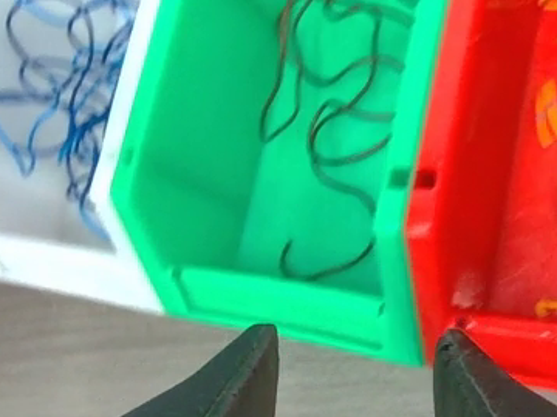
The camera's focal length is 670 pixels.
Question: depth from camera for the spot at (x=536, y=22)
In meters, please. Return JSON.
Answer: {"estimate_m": 0.267}

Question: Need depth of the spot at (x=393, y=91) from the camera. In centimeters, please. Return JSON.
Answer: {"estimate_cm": 30.3}

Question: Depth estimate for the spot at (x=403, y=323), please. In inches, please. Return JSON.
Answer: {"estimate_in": 8.8}

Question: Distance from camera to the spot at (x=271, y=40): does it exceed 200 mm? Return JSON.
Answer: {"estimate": true}

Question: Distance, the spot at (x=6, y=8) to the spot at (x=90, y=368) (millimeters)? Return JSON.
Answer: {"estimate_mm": 182}

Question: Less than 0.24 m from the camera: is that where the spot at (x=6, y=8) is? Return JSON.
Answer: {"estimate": false}

